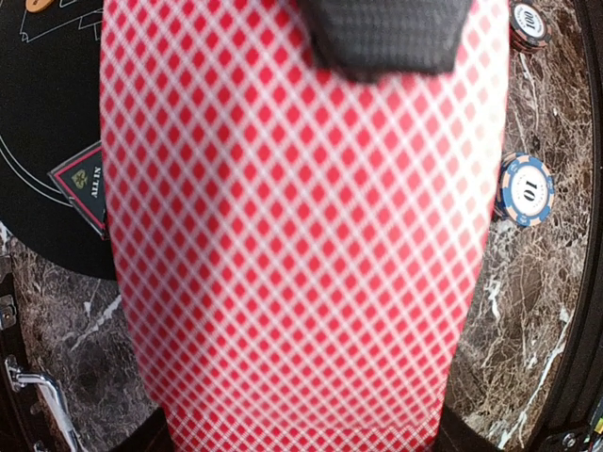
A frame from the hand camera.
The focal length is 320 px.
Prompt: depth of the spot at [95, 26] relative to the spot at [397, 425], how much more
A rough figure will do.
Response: approx. 116 millimeters

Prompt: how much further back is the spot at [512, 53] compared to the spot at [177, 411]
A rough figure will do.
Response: approx. 100 millimeters

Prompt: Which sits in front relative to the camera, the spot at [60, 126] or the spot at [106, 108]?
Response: the spot at [106, 108]

